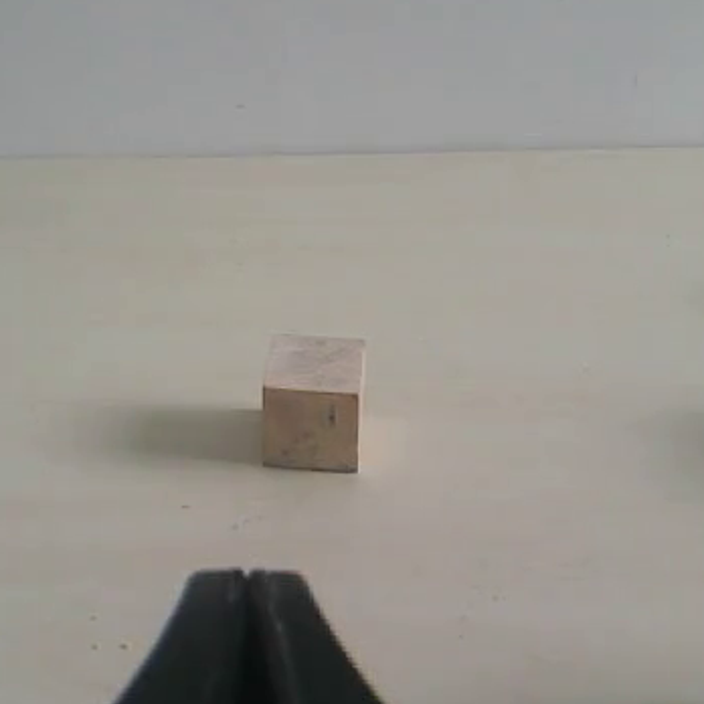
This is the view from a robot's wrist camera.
How far is the brownish grained cube at (x=314, y=379) from the end of the gripper fingers?
~263 mm

